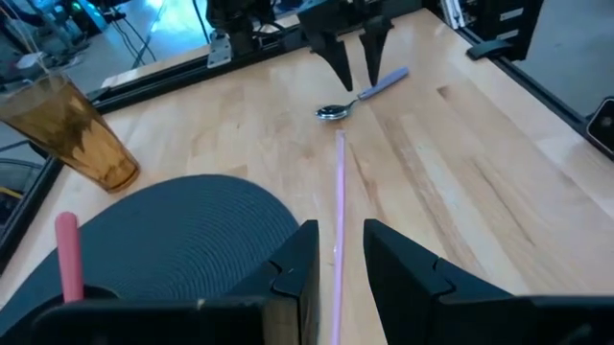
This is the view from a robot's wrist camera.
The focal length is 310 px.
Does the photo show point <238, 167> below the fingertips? no
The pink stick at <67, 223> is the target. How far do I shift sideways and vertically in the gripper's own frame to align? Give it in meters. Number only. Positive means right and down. (-0.220, 0.075)
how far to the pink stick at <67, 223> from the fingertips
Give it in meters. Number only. 0.271
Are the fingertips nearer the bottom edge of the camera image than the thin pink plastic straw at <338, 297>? no
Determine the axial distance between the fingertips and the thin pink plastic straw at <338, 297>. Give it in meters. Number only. 0.131
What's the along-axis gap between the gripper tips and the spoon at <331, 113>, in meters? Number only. 0.350
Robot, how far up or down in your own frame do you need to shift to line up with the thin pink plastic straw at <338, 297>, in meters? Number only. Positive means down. 0.145
